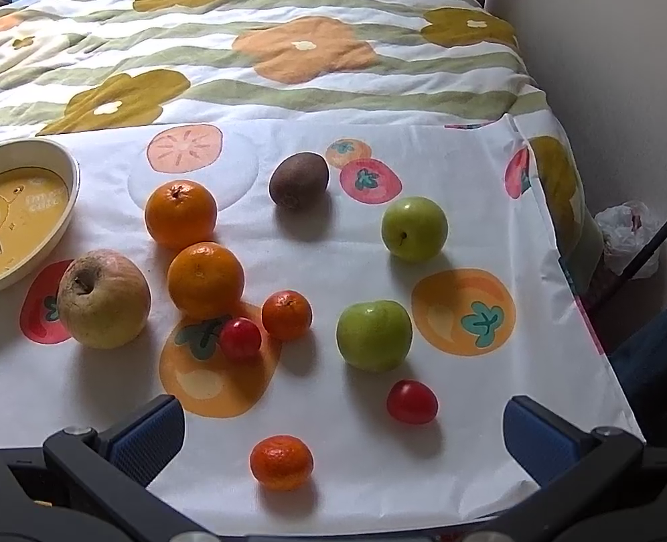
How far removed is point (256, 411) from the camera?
337 mm

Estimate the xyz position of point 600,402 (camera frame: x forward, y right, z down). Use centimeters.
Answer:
(29.7, 18.1, 8.9)

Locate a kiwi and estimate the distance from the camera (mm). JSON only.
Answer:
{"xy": [299, 180], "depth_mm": 429}

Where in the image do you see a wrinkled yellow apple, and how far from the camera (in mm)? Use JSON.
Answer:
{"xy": [103, 299], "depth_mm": 319}

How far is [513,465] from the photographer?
0.310 metres

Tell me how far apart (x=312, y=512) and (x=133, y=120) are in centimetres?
72.1

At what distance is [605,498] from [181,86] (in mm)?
928

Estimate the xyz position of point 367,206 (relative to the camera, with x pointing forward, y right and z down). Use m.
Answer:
(0.458, 0.032, -0.060)

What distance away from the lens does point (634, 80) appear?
2.670ft

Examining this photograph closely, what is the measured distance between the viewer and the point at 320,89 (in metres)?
0.874

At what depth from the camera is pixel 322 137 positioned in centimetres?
51.4

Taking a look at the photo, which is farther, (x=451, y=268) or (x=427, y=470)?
(x=451, y=268)

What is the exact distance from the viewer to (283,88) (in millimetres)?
867

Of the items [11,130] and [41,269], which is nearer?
[41,269]

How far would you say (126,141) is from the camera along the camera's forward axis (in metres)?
0.501

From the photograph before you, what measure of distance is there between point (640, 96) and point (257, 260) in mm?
845

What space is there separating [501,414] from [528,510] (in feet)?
0.999

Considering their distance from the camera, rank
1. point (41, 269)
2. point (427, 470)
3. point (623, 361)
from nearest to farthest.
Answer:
point (427, 470)
point (41, 269)
point (623, 361)

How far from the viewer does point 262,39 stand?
3.159 ft
